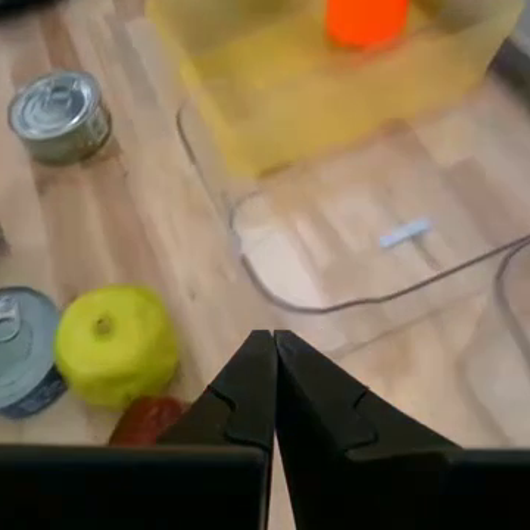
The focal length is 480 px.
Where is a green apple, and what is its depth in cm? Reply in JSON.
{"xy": [117, 339], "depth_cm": 27.1}
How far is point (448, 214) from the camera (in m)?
0.348
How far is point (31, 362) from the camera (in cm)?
30.8
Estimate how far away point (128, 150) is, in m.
0.426
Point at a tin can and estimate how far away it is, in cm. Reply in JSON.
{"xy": [58, 117], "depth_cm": 41.2}
